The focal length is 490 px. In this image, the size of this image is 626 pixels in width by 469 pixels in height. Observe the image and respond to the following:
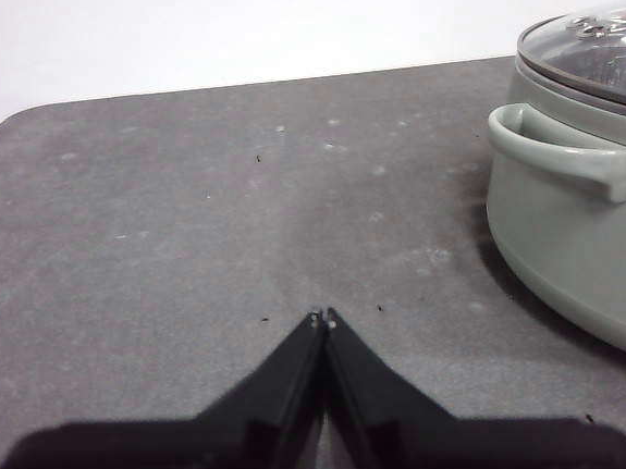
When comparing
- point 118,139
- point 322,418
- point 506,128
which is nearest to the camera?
point 322,418

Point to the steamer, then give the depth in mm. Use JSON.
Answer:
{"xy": [575, 225], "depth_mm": 236}

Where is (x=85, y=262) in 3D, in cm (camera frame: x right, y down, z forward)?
(-17.0, 2.1, 37.5)

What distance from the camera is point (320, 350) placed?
10.8 cm

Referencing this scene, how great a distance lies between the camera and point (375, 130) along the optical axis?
555 mm

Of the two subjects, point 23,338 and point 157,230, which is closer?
point 23,338

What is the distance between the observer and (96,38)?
2.258 ft

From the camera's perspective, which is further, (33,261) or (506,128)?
(33,261)

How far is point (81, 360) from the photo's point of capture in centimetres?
29.2

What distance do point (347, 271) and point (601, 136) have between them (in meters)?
0.18

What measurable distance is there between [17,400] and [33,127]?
1.585 ft

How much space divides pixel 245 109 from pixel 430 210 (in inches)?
13.31

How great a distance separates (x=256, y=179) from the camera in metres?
0.47

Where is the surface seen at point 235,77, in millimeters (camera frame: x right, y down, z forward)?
(-116, -236, 742)

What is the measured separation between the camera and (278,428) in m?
0.07

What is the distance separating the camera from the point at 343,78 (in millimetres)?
729

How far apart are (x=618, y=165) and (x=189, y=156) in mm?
421

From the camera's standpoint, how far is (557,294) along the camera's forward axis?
0.26 meters
